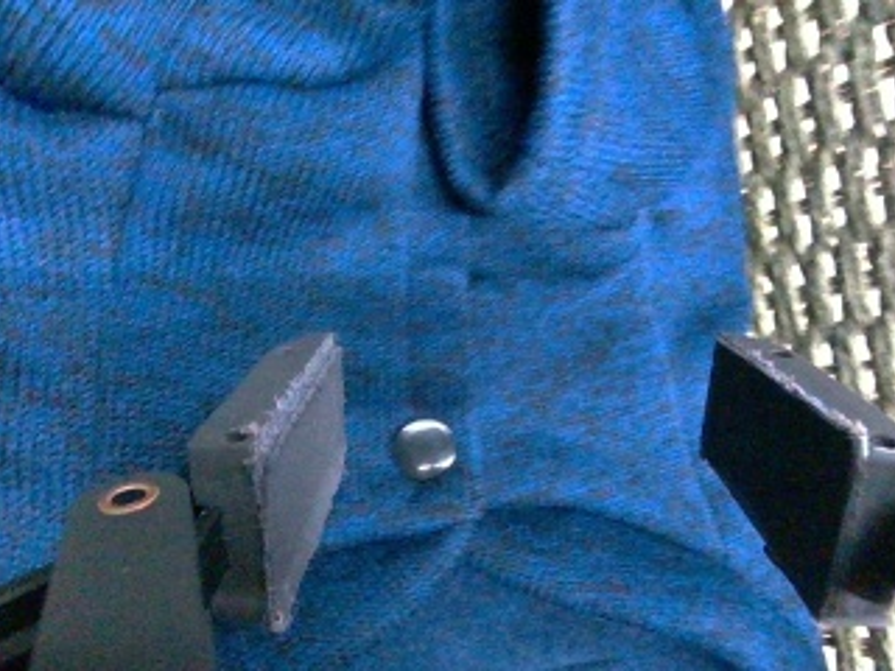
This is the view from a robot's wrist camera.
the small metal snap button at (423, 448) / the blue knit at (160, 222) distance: 6.4 cm
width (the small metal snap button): 1.2 cm
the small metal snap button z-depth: 11.9 cm
